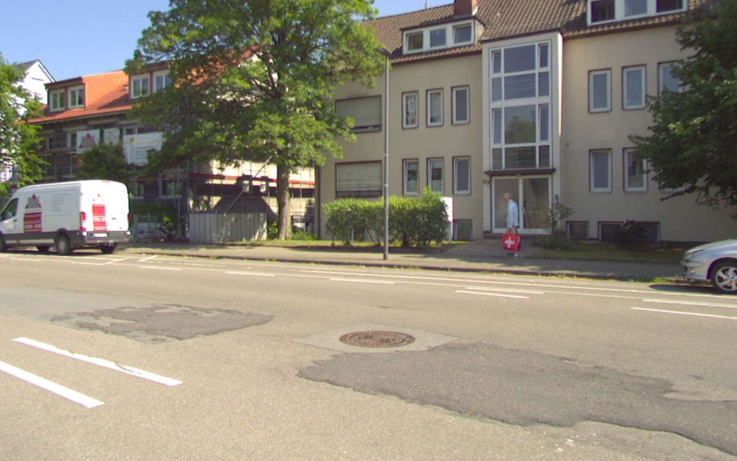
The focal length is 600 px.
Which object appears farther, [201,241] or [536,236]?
[201,241]

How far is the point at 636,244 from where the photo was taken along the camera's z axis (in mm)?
21120

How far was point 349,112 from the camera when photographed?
26942mm

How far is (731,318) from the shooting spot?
8203 mm

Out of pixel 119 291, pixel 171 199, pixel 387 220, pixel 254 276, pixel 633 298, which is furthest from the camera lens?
pixel 171 199

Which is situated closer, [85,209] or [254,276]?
[254,276]

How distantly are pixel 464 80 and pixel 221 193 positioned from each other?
1523 cm

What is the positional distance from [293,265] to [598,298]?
886 centimetres

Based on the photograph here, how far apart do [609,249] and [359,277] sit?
10155 mm

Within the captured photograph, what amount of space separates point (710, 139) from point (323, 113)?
45.4ft

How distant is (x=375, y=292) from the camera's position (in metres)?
10.7

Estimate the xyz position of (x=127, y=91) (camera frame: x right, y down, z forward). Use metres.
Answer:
(-15.12, -8.43, 36.47)

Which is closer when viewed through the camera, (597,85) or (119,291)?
(119,291)

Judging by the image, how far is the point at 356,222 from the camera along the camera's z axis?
19.6 m

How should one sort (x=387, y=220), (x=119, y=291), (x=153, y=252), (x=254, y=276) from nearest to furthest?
1. (x=119, y=291)
2. (x=254, y=276)
3. (x=387, y=220)
4. (x=153, y=252)

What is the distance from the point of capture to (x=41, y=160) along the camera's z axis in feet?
123

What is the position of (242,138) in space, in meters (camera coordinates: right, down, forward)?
(-4.59, -3.26, 21.47)

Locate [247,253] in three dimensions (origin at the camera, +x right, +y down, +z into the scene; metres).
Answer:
(-4.08, 0.75, 20.00)

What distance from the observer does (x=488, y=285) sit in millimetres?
11951

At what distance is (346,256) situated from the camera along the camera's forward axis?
1861 cm

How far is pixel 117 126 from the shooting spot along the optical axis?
112ft

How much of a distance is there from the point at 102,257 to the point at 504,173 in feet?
47.5

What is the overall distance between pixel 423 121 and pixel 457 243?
231 inches
